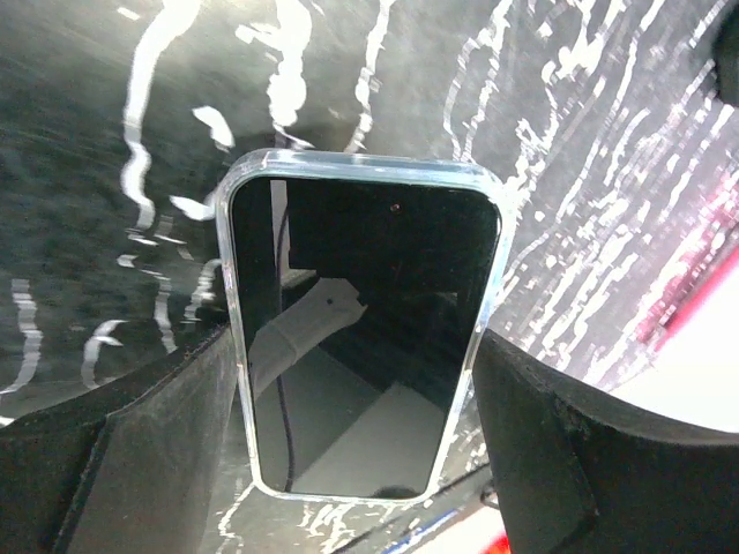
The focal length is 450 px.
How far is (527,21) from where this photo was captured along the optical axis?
143mm

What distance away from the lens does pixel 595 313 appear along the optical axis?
366 millimetres

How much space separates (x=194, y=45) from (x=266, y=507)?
226 millimetres

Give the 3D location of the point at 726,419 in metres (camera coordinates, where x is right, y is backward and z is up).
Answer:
(0.538, -0.656, -0.204)

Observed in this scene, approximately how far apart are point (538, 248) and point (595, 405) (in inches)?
6.77

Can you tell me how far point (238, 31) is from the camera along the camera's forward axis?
99 mm

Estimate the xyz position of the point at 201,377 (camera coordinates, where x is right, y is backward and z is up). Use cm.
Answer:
(-3.8, -10.7, -2.3)

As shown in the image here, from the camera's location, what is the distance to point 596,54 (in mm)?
172

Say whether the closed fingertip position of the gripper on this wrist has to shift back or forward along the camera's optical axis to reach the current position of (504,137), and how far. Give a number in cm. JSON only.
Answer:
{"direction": "forward", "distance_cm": 2.1}

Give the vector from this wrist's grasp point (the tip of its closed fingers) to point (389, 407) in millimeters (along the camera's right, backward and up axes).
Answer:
(12, -5, -25)

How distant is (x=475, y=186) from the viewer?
108 mm

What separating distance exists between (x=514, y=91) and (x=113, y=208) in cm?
13.4

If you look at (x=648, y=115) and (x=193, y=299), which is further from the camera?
(x=648, y=115)

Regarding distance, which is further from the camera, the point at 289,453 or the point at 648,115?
the point at 648,115

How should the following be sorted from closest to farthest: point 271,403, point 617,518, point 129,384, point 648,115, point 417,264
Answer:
1. point 617,518
2. point 129,384
3. point 417,264
4. point 271,403
5. point 648,115

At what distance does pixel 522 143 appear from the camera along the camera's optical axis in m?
0.179

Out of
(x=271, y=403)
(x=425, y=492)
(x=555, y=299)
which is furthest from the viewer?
(x=555, y=299)

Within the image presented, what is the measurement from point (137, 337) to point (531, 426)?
0.108m

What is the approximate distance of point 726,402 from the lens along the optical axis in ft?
2.132

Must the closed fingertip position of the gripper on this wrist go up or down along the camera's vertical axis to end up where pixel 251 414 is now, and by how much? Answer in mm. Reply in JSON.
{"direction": "down", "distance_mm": 28}

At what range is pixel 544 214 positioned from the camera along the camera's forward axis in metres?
0.223

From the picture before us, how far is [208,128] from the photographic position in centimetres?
10.7

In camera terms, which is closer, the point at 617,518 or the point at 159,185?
the point at 617,518

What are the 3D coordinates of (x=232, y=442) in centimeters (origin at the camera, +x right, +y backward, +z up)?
(-5.4, -18.9, -6.8)

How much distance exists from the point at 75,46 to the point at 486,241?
0.322 feet

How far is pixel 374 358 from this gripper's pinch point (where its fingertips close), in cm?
1.2
